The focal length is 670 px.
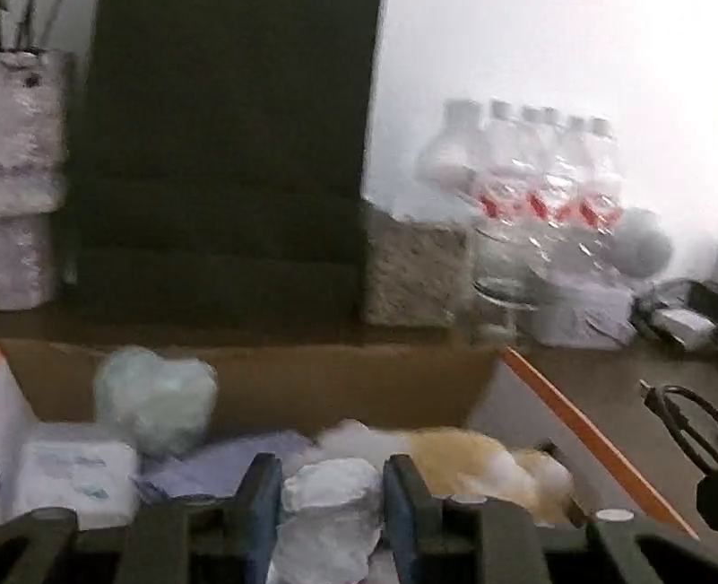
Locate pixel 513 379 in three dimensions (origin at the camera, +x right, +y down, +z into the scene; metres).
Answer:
(0.101, 0.057, 0.426)

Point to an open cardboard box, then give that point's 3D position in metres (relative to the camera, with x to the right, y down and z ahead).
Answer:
(251,374), at (-0.066, 0.050, 0.404)

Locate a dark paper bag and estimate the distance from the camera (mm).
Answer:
(233, 136), 561 mm

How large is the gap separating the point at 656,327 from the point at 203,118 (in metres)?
0.533

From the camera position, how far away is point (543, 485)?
303mm

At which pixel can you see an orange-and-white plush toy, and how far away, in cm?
(484,464), 27.3 cm

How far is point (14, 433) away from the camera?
0.338 metres

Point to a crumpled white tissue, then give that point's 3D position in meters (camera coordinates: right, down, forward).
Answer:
[332,509], at (-0.006, 0.048, 0.143)

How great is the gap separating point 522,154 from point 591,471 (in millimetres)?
444

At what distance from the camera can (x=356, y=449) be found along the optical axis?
306mm

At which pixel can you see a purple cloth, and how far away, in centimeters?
(206, 473), 29.8 centimeters

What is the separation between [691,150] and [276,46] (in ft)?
1.768

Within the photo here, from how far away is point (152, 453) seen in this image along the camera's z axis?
339mm

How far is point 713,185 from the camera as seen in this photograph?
784 millimetres

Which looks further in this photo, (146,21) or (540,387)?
(146,21)

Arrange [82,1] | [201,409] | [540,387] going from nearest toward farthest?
1. [201,409]
2. [540,387]
3. [82,1]

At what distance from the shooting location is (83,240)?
1.856 ft

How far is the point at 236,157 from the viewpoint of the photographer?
1.856 feet

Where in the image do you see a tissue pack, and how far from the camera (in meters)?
[76,479], 0.293 meters

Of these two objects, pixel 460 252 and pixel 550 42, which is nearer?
pixel 460 252

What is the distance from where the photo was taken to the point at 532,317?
2.136 ft

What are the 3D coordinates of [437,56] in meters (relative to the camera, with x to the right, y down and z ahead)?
(0.085, -0.249, 0.679)

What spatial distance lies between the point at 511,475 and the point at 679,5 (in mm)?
681
